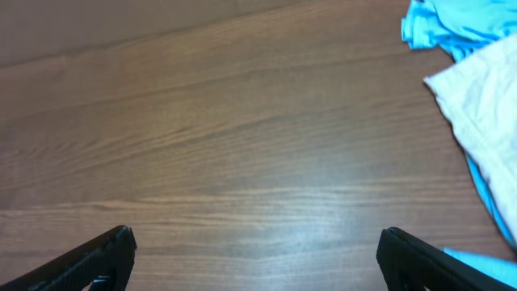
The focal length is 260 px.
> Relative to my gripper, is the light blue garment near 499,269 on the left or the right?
The answer is right.
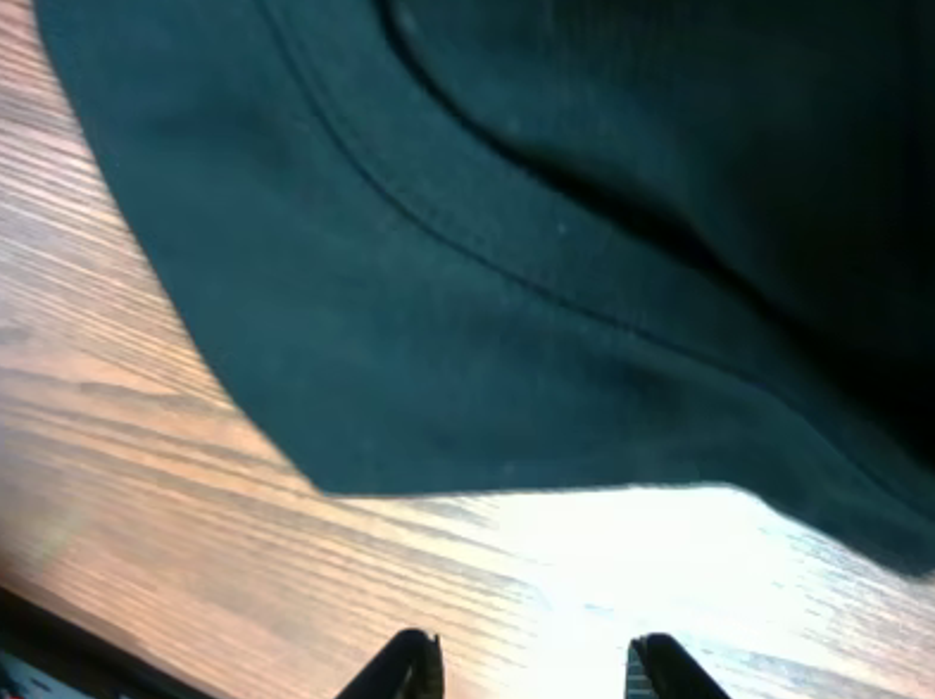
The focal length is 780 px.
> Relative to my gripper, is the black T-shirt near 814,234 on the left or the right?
The answer is right.
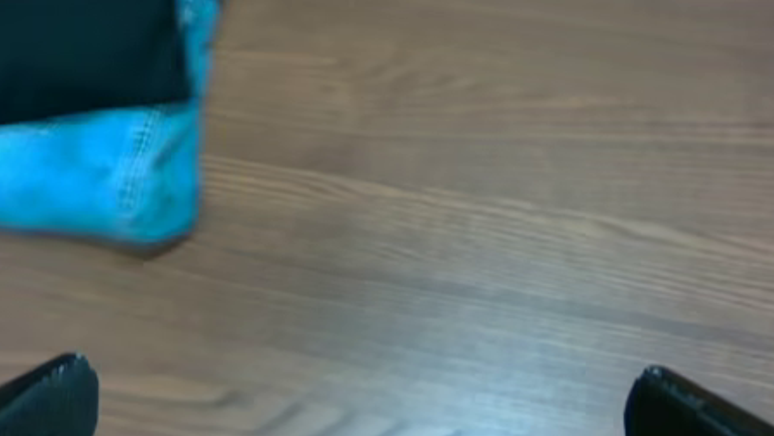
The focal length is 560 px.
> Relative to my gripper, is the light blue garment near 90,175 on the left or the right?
The answer is left.
